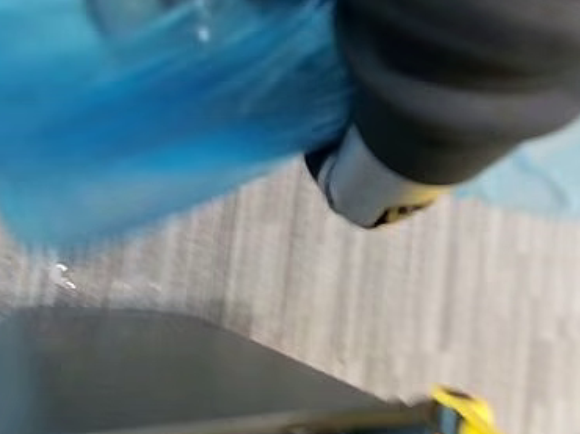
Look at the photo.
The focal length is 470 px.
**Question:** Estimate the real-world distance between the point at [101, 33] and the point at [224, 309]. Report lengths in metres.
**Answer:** 0.618

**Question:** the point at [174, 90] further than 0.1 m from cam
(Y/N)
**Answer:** N

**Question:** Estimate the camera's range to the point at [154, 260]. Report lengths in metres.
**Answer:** 0.609

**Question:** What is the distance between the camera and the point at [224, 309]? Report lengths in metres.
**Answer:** 0.671

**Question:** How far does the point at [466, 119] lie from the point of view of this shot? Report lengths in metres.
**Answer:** 0.063

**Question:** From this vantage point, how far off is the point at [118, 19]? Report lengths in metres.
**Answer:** 0.075

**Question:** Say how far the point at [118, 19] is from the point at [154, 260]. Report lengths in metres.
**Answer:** 0.559

